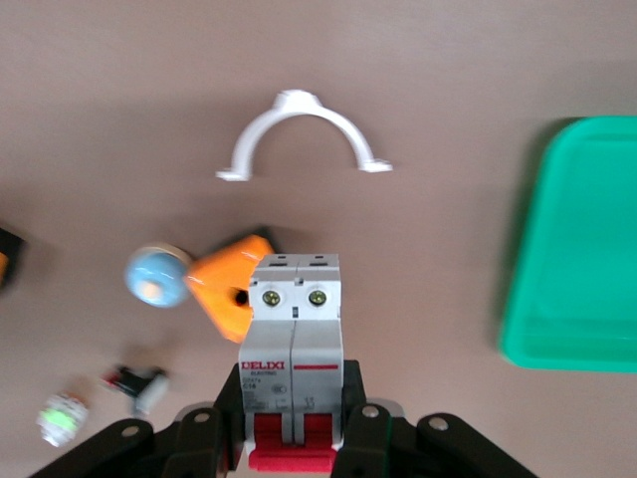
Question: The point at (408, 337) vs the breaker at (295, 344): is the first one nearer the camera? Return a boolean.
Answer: False

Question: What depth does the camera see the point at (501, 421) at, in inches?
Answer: Estimated at 19.4 inches.

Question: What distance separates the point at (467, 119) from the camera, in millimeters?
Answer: Around 342 millimeters.

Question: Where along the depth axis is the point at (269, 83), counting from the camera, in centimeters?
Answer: I'd say 33.6 centimeters.

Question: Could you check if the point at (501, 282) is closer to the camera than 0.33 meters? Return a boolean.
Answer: False

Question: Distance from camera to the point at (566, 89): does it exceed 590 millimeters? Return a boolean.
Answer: False

